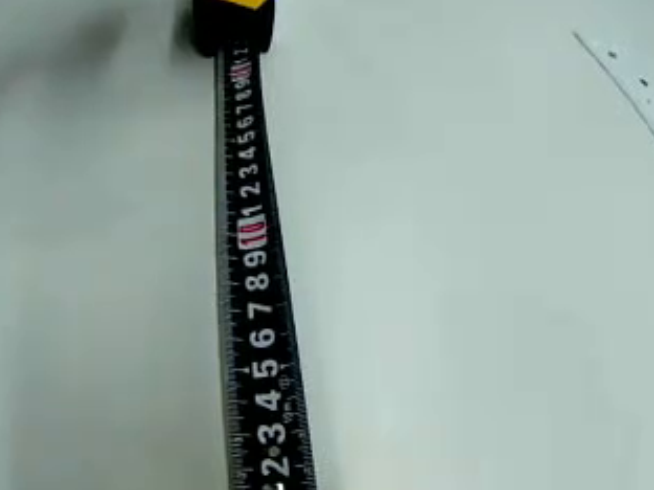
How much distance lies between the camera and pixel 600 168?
21.2 centimetres

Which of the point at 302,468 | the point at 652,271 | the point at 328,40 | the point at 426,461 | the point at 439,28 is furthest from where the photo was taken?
the point at 439,28

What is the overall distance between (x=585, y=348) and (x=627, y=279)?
50 mm

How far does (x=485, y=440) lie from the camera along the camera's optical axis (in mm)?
135

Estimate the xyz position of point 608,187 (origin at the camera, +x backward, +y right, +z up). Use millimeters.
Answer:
(-205, 153, 36)

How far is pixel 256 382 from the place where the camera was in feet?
0.406

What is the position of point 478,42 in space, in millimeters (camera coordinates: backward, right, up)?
(-263, 102, 137)

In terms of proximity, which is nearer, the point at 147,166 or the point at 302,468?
the point at 302,468

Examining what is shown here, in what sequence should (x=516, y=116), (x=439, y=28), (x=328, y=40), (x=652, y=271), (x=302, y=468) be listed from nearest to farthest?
1. (x=302, y=468)
2. (x=652, y=271)
3. (x=516, y=116)
4. (x=328, y=40)
5. (x=439, y=28)

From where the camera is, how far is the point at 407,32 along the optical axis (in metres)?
0.259

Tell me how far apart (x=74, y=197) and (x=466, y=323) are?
6.78 inches

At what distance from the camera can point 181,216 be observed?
0.172m

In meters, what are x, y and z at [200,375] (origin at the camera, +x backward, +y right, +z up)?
(-0.139, -0.042, -0.043)

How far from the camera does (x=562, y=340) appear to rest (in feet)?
0.514

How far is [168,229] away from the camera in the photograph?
16.8 cm

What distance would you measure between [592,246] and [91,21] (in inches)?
13.43

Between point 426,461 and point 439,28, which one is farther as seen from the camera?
point 439,28

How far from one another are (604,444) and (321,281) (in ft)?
0.425

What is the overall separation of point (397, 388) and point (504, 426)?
0.042m

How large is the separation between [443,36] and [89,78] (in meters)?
0.218

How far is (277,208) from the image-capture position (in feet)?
0.581

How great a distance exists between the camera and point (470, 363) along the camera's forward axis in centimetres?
14.9

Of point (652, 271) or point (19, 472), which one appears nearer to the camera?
point (19, 472)
